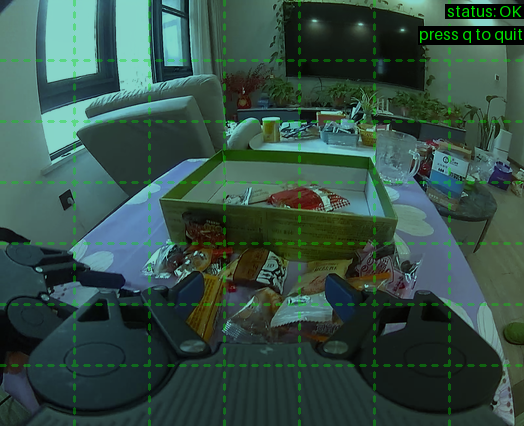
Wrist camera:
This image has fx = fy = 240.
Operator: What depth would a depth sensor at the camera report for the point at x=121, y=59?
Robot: 1.25 meters.
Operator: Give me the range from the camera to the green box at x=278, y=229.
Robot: 0.26 meters.
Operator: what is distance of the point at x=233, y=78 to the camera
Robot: 2.29 meters.
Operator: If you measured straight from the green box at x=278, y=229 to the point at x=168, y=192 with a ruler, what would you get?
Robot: 0.15 meters.
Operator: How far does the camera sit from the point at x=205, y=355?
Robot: 0.05 meters.
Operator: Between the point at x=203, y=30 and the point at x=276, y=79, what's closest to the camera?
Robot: The point at x=203, y=30.
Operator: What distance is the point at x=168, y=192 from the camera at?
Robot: 0.30 meters.
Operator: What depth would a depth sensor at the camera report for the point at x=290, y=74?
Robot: 2.26 meters.
